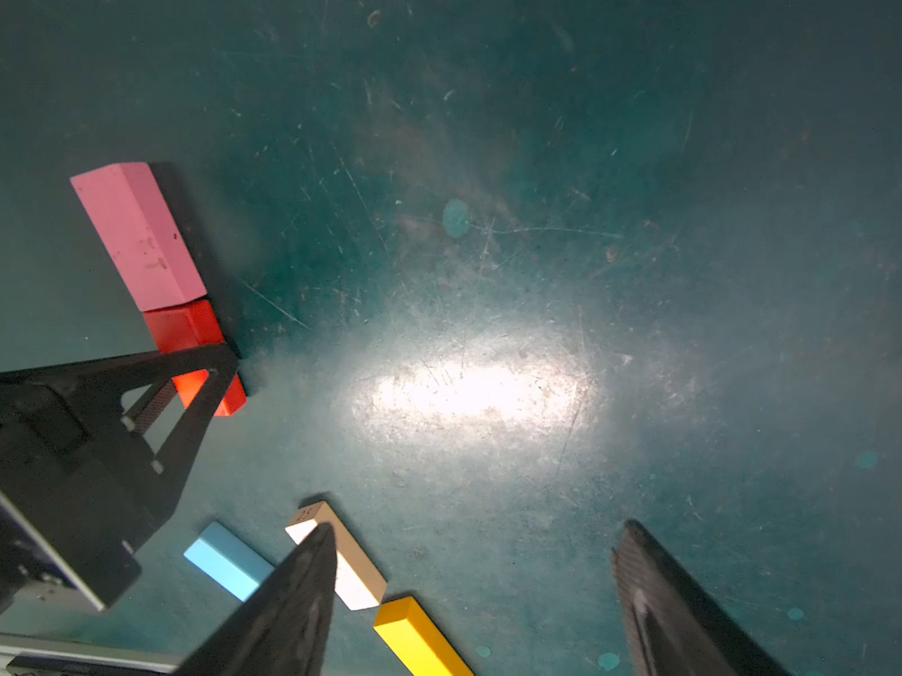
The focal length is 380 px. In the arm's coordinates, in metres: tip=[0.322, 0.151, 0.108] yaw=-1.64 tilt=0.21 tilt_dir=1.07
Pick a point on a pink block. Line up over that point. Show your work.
Pink block: pixel (119, 193)
Where the gripper would land: (505, 365)
Error right in the picture ≈ -0.171 m
Error up in the picture ≈ 0.073 m
Picture right, in the arm's axes = (cos(yaw), sin(yaw)) = (cos(-1.64), sin(-1.64)) = (-0.069, -0.998)
Picture up, in the arm's axes = (-sin(yaw), cos(yaw)) = (0.998, -0.069)
Move = error right * picture right + error up * picture up = -0.171 * (-0.069, -0.998) + 0.073 * (0.998, -0.069) = (0.085, 0.166) m
New position = tip + move = (0.322, 0.151) + (0.085, 0.166) = (0.407, 0.317) m
Distance to move = sqrt(0.085^2 + 0.166^2) = 0.186 m
Lined up already (within 0.02 m)? 0.186 >= 0.02, so no
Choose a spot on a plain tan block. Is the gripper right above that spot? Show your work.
Plain tan block: pixel (359, 581)
Where the gripper would land: (505, 365)
Error right in the picture ≈ -0.087 m
Error up in the picture ≈ -0.149 m
Picture right, in the arm's axes = (cos(yaw), sin(yaw)) = (cos(-1.64), sin(-1.64)) = (-0.069, -0.998)
Picture up, in the arm's axes = (-sin(yaw), cos(yaw)) = (0.998, -0.069)
Move = error right * picture right + error up * picture up = -0.087 * (-0.069, -0.998) + (-0.149) * (0.998, -0.069) = (-0.143, 0.097) m
New position = tip + move = (0.322, 0.151) + (-0.143, 0.097) = (0.179, 0.248) m
Distance to move = sqrt((-0.143)^2 + 0.097^2) = 0.173 m
Lined up (within 0.02 m)? 0.173 >= 0.02, so no
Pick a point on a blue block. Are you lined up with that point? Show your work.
Blue block: pixel (220, 555)
Where the gripper would land: (505, 365)
Error right in the picture ≈ -0.189 m
Error up in the picture ≈ -0.148 m
Picture right, in the arm's axes = (cos(yaw), sin(yaw)) = (cos(-1.64), sin(-1.64)) = (-0.069, -0.998)
Picture up, in the arm's axes = (-sin(yaw), cos(yaw)) = (0.998, -0.069)
Move = error right * picture right + error up * picture up = -0.189 * (-0.069, -0.998) + (-0.148) * (0.998, -0.069) = (-0.135, 0.199) m
New position = tip + move = (0.322, 0.151) + (-0.135, 0.199) = (0.187, 0.350) m
Distance to move = sqrt((-0.135)^2 + 0.199^2) = 0.240 m
Lined up (within 0.02 m)? 0.240 >= 0.02, so no
